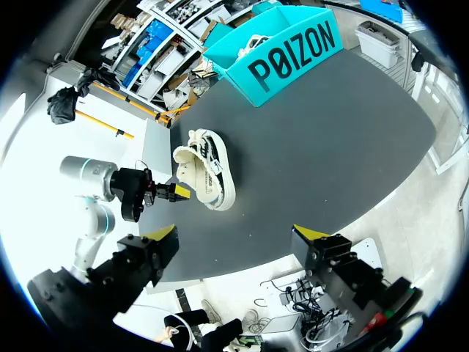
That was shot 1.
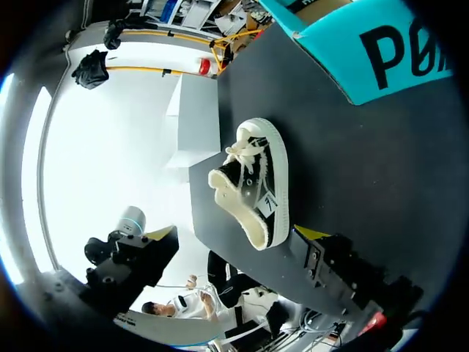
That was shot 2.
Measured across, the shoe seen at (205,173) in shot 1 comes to 135 mm.
